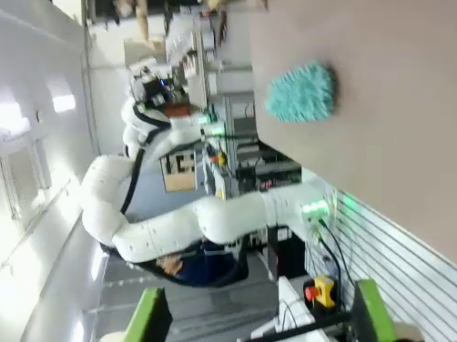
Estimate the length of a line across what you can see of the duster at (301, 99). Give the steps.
Physical size ≈ 12.2 cm
Edges: (301, 65), (301, 122)
Size in the image = 122 - 65 = 57 px
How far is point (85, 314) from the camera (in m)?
3.416
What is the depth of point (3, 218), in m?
2.031
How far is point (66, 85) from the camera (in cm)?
397.6
